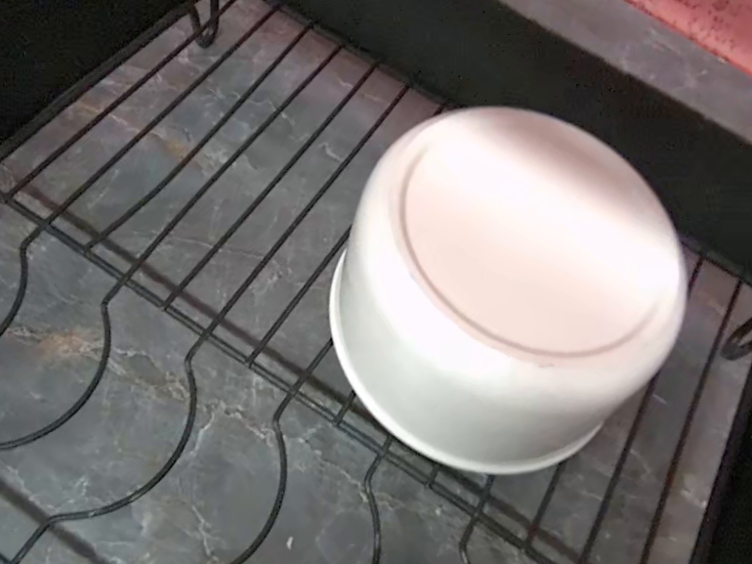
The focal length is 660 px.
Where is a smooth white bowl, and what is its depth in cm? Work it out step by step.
Location: (512, 292)
Edge pixels: (371, 412), (623, 160)
Span in pixels = √((623 - 371)² + (412 - 160)²) = 356 px
Actual span ≈ 10.9 cm
Distance = focal length × actual span / span in pixels = 660 × 10.9 / 356 = 20.2 cm
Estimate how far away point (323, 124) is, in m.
0.283
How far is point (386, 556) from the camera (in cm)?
22.5
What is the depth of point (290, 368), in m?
0.250
